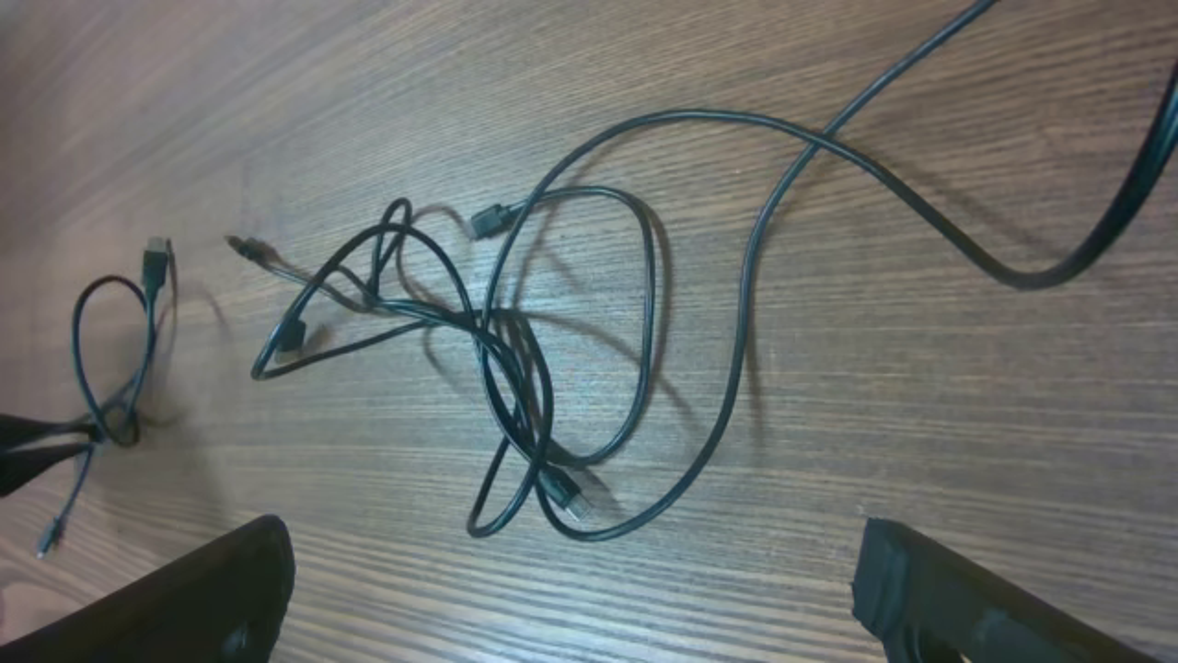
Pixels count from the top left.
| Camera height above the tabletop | 20.5 centimetres |
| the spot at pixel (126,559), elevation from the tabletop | 0.0 centimetres |
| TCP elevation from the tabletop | 12.2 centimetres |
